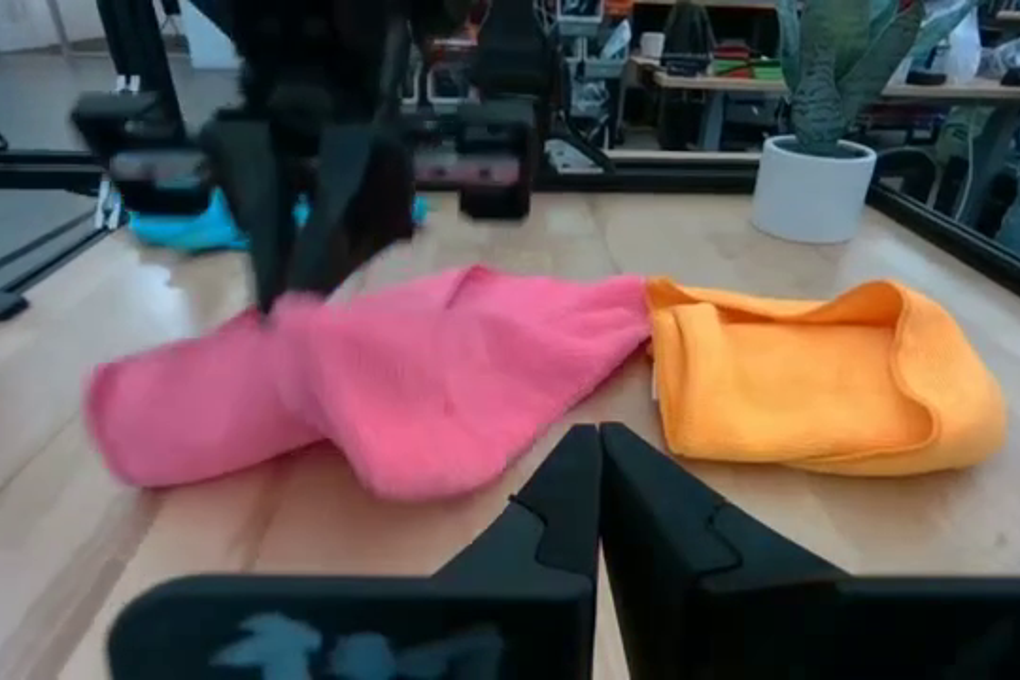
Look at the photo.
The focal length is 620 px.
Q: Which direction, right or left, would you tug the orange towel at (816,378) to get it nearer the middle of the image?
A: left
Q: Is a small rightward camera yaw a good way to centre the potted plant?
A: yes
